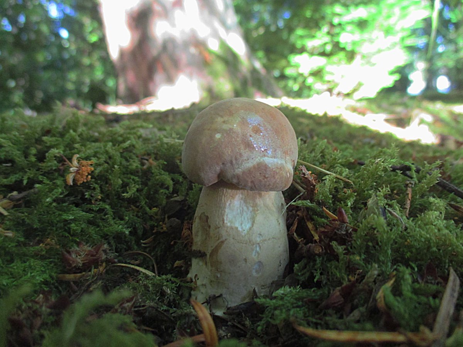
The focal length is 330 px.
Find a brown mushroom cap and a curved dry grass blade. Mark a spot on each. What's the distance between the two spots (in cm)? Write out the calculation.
Brown mushroom cap: at (240, 146), depth ≈ 13.1 cm
Curved dry grass blade: at (326, 171), depth ≈ 16.5 cm
Offset in the image plane ≈ 4.5 cm
Depth offset = 16.5 − 13.1 = 3.4 cm
Distance = √(offset in the image plane² + depth offset²) = √(4.5² + 3.4²) = 5.6 cm
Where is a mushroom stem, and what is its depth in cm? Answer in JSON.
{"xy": [237, 243], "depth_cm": 14.4}
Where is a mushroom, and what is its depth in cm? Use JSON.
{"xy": [239, 199], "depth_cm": 14.7}
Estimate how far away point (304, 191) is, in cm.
16.1
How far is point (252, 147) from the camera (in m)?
0.13
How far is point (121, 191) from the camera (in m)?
0.18
